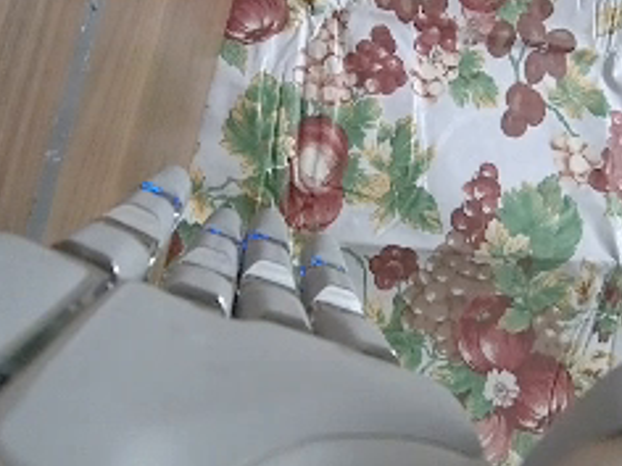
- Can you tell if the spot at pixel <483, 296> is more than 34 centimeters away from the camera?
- yes
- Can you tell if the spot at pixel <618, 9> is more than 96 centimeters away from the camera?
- no
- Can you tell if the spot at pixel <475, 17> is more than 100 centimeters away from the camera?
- no
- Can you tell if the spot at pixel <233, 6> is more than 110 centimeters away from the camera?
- no
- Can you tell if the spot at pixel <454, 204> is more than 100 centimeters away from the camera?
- no
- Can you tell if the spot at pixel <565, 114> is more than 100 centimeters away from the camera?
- no
